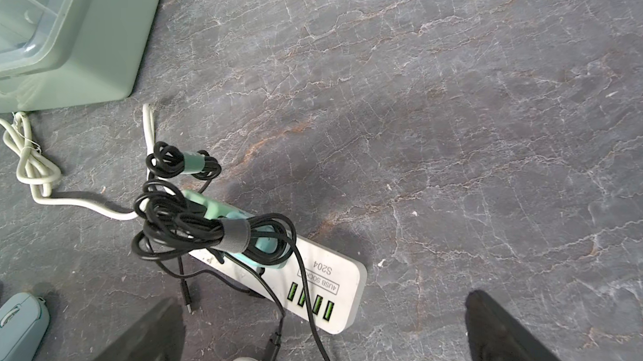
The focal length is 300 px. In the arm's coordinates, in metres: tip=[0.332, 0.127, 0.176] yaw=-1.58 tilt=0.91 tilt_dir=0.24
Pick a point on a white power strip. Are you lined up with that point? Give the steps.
White power strip: pixel (334, 273)
Spot straight below the gripper: (385, 304)
Gap right in the image ≈ -0.033 m
Gap up in the image ≈ 0.021 m
Image right, in the arm's axes = (cos(yaw), sin(yaw)) = (cos(-1.58), sin(-1.58)) = (-0.009, -1.000)
Image up, in the arm's axes = (-sin(yaw), cos(yaw)) = (1.000, -0.009)
Move = gap right × image right + gap up × image up = -0.033 × (-0.009, -1.000) + 0.021 × (1.000, -0.009) = (0.021, 0.033) m
Goal = tip + move = (0.332, 0.127) + (0.021, 0.033) = (0.353, 0.160) m
Distance to move = √(0.021² + 0.033²) = 0.039 m
Lined up (within 0.02 m)? 0.039 ≥ 0.02, so no
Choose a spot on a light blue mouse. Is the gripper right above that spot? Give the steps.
Light blue mouse: pixel (4, 349)
Spot straight below the gripper: (385, 304)
Gap right in the image ≈ -0.383 m
Gap up in the image ≈ -0.046 m
Image right, in the arm's axes = (cos(yaw), sin(yaw)) = (cos(-1.58), sin(-1.58)) = (-0.009, -1.000)
Image up, in the arm's axes = (-sin(yaw), cos(yaw)) = (1.000, -0.009)
Move = gap right × image right + gap up × image up = -0.383 × (-0.009, -1.000) + (-0.046) × (1.000, -0.009) = (-0.043, 0.383) m
Goal = tip + move = (0.332, 0.127) + (-0.043, 0.383) = (0.289, 0.510) m
Distance to move = √((-0.043)² + 0.383²) = 0.385 m
Lined up (within 0.02 m)? 0.385 ≥ 0.02, so no
